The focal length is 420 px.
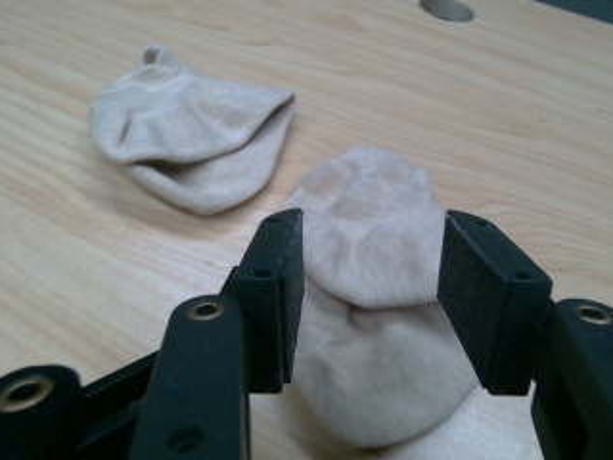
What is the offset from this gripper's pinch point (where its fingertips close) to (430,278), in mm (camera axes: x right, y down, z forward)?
(27, 9, 34)

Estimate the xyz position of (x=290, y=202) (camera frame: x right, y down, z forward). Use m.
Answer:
(-0.007, -0.012, 0.183)

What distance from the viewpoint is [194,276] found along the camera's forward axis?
16.2cm

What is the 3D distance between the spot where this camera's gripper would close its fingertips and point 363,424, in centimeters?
5.7

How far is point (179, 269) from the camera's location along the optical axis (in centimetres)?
16.3

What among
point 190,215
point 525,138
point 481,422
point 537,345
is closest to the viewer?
point 537,345

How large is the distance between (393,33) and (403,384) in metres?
0.265

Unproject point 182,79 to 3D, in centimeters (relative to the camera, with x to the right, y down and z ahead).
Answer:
(-6.2, -7.6, 21.4)

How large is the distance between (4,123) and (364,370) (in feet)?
0.664

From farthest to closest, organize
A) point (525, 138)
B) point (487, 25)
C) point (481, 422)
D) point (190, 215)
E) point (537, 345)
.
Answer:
point (487, 25) → point (525, 138) → point (190, 215) → point (481, 422) → point (537, 345)

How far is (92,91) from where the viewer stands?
0.230 metres

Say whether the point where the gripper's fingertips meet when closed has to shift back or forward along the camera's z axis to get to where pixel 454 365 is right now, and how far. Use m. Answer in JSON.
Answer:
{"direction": "forward", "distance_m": 0.031}

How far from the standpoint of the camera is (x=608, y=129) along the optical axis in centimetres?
25.8

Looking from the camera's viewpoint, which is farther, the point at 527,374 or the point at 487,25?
the point at 487,25

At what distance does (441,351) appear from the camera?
0.472 feet

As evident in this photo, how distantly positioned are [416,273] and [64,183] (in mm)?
154

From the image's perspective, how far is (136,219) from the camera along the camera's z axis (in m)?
0.177

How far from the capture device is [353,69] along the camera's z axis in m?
0.269

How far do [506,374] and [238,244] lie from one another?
0.390ft

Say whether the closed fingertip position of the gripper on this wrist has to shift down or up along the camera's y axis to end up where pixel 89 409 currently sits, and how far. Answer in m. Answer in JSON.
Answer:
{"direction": "down", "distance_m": 0.018}

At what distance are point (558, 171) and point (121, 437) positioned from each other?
0.242 m

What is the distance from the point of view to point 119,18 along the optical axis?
11.07 inches

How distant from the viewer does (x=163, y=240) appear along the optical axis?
17.1cm

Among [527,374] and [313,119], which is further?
[313,119]

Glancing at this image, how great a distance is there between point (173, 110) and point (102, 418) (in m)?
0.152

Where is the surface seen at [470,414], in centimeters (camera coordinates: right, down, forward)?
(5.6, 6.3, 13.6)

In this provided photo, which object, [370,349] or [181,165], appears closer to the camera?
[370,349]
